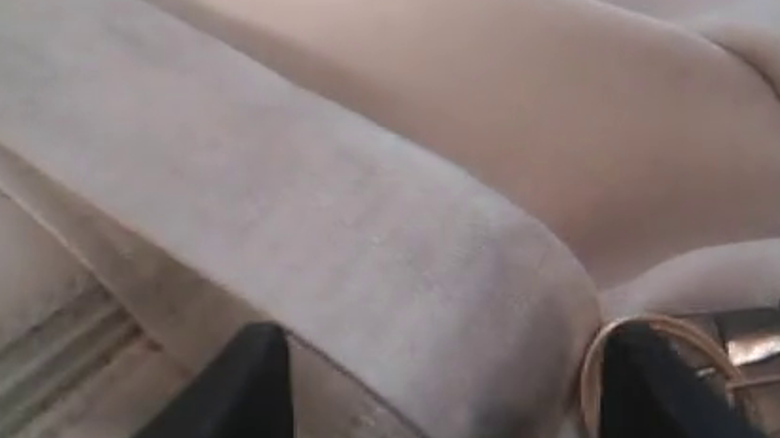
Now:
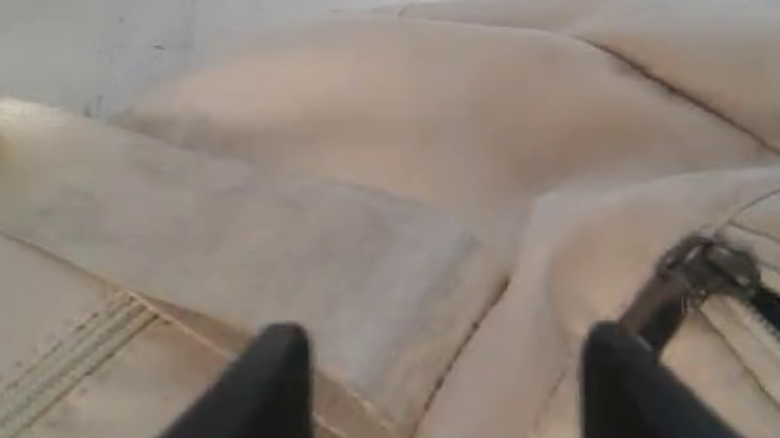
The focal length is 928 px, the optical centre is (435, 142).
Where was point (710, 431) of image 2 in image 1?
on the gripper
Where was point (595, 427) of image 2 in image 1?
on the gripper
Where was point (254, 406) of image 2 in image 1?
on the gripper
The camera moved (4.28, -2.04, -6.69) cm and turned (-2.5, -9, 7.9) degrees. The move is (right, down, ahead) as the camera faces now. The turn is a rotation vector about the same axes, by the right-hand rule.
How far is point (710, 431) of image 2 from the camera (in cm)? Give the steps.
Same point in image 1: it moves with the camera, so can't triangulate
Depth: about 8.9 cm
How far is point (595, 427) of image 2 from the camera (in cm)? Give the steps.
Same point in image 1: it moves with the camera, so can't triangulate
Depth: about 11.0 cm
